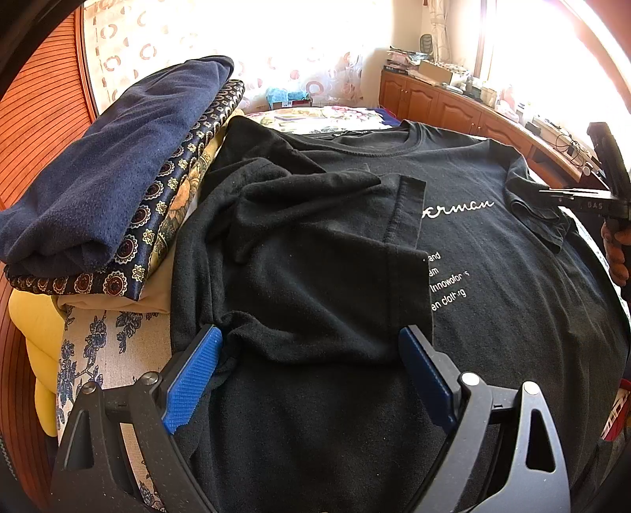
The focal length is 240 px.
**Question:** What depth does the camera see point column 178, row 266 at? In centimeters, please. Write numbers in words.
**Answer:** Twelve centimetres.

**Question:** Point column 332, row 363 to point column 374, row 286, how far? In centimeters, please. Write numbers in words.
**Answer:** Four centimetres.

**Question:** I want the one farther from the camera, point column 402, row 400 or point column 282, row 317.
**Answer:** Point column 282, row 317.

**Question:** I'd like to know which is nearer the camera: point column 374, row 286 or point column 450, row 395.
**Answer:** Point column 450, row 395.

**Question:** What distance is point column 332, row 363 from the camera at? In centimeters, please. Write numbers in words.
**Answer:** Eleven centimetres.

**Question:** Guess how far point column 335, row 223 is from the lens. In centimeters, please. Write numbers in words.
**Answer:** Sixteen centimetres.

